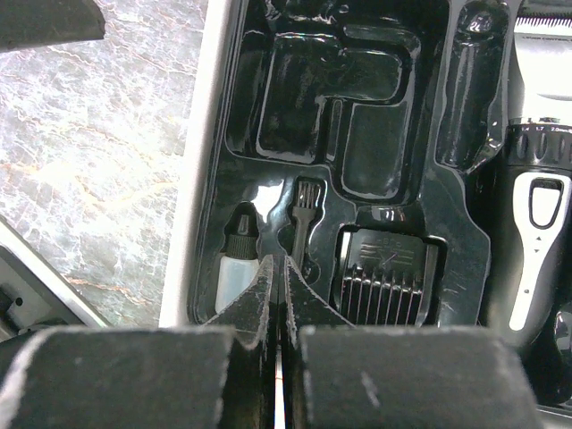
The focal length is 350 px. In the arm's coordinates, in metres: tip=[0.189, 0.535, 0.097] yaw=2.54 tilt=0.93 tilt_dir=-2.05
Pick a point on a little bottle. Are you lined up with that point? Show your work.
Little bottle: at (239, 268)
Where the gripper would land if lowered vertically: (288, 260)
Error right in the image ~ -0.025 m
Error up in the image ~ -0.004 m
Image right, in the arm's axes = (cos(yaw), sin(yaw)) = (cos(2.54), sin(2.54)) = (-0.824, 0.566)
Image up, in the arm's axes = (-sin(yaw), cos(yaw)) = (-0.566, -0.824)
Move = error right * image right + error up * image up = -0.025 * (-0.824, 0.566) + (-0.004) * (-0.566, -0.824) = (0.023, -0.011) m
Goal = tip + move = (0.189, 0.535) + (0.023, -0.011) = (0.212, 0.524) m
Length of the move = sqrt(0.023**2 + (-0.011)**2) = 0.025 m
Lined up (within 0.02 m)? 0.025 >= 0.02, so no
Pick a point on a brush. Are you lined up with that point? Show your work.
Brush: at (307, 210)
Where the gripper would land if lowered vertically: (288, 260)
Error right in the image ~ 0.009 m
Error up in the image ~ 0.024 m
Image right, in the arm's axes = (cos(yaw), sin(yaw)) = (cos(2.54), sin(2.54)) = (-0.824, 0.566)
Image up, in the arm's axes = (-sin(yaw), cos(yaw)) = (-0.566, -0.824)
Move = error right * image right + error up * image up = 0.009 * (-0.824, 0.566) + 0.024 * (-0.566, -0.824) = (-0.021, -0.015) m
Goal = tip + move = (0.189, 0.535) + (-0.021, -0.015) = (0.168, 0.520) m
Length of the move = sqrt((-0.021)**2 + (-0.015)**2) = 0.026 m
Lined up (within 0.02 m)? 0.026 >= 0.02, so no
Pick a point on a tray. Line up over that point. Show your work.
Tray: at (295, 80)
Where the gripper would land if lowered vertically: (288, 260)
Error right in the image ~ -0.001 m
Error up in the image ~ 0.109 m
Image right, in the arm's axes = (cos(yaw), sin(yaw)) = (cos(2.54), sin(2.54)) = (-0.824, 0.566)
Image up, in the arm's axes = (-sin(yaw), cos(yaw)) = (-0.566, -0.824)
Move = error right * image right + error up * image up = -0.001 * (-0.824, 0.566) + 0.109 * (-0.566, -0.824) = (-0.061, -0.090) m
Goal = tip + move = (0.189, 0.535) + (-0.061, -0.090) = (0.128, 0.445) m
Length of the move = sqrt((-0.061)**2 + (-0.090)**2) = 0.109 m
Already lined up (within 0.02 m)? 0.109 >= 0.02, so no
